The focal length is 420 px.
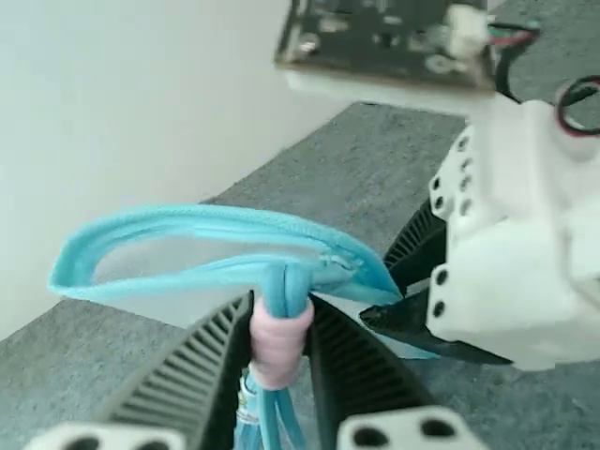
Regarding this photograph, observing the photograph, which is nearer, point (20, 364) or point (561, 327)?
point (561, 327)

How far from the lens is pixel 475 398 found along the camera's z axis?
255 millimetres

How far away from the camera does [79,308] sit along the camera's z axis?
0.466 m

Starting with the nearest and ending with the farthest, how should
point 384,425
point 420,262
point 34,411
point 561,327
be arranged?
point 384,425 → point 561,327 → point 420,262 → point 34,411

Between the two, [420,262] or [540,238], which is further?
[420,262]

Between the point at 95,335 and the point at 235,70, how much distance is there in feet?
1.032

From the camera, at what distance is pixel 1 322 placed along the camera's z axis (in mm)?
475

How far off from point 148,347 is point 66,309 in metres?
0.145

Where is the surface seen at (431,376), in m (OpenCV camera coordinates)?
(0.085, 0.095, 0.273)

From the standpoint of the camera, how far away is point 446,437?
0.071 meters

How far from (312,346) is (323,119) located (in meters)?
0.466

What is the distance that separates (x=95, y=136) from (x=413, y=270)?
36.3cm

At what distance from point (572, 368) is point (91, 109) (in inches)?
17.56

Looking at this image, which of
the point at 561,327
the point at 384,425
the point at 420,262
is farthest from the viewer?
the point at 420,262

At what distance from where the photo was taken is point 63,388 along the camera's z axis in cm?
40.0

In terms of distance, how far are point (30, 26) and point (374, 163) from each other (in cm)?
33.0

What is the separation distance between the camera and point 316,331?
4.17 inches

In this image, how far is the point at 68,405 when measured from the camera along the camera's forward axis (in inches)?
15.05

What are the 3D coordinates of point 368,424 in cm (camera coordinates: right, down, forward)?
(1.2, 3.3, 7.1)

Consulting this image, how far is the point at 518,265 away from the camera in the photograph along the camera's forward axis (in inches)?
4.29

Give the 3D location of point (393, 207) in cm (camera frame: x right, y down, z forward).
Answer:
(8.3, -1.8, 37.8)

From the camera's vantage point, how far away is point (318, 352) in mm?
98

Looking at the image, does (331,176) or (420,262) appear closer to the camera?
(420,262)
